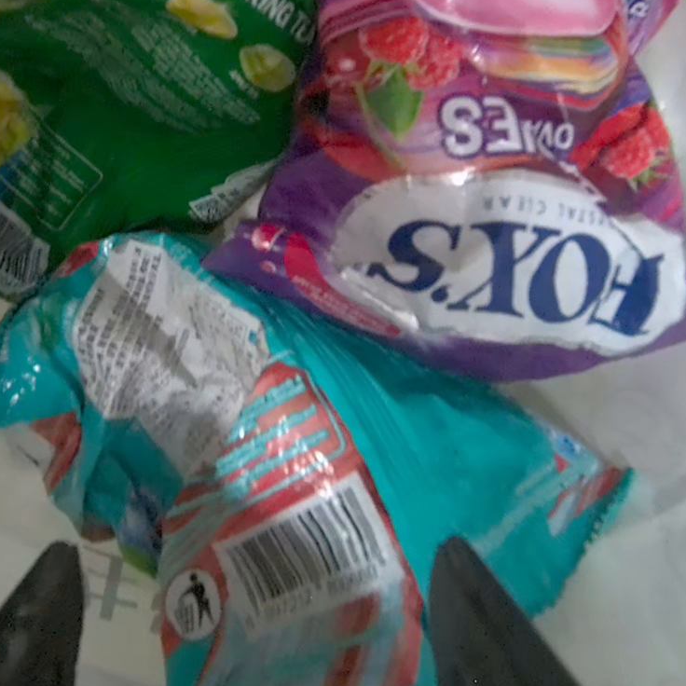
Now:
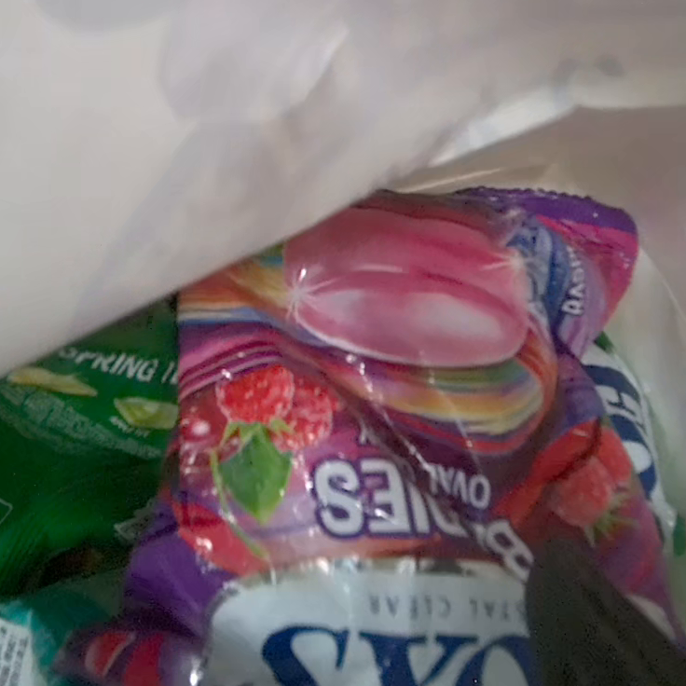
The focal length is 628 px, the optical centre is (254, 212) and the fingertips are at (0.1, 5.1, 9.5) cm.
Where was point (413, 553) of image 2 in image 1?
[522, 166]
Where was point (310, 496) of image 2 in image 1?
[437, 125]
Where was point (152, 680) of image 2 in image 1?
[306, 255]
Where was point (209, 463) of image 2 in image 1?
[355, 93]
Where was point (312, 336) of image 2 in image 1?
[424, 10]
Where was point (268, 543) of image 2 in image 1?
[404, 157]
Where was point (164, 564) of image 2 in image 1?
[309, 176]
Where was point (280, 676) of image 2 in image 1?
[401, 259]
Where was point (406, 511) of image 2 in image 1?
[519, 136]
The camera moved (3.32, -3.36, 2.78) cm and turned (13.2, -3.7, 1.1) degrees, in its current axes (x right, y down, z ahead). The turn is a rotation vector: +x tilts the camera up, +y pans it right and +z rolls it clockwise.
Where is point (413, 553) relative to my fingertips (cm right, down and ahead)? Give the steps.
Match in image 1: (522, 166)
Lens distortion: small, but non-square pixels can throw off triangulation
Depth by eye ≈ 10.9 cm
Right of the camera ≈ 2.8 cm
Down from the camera ≈ 5.5 cm
Offset = (right, down, depth) - fingertips = (2.8, 5.5, 10.9) - (0.1, 5.1, 9.5) = (2.7, 0.4, 1.4) cm
If I closed now, would that point be between the fingertips? maybe
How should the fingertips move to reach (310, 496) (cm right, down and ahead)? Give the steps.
Match in image 1: (437, 125)
Lens distortion: small, but non-square pixels can throw off triangulation
Depth by eye ≈ 11.2 cm
Right of the camera ≈ 1.0 cm
Down from the camera ≈ 4.7 cm
Offset = (right, down, depth) - fingertips = (1.0, 4.7, 11.2) - (0.1, 5.1, 9.5) = (0.9, -0.4, 1.7) cm
If I closed now, would that point be between the fingertips? no
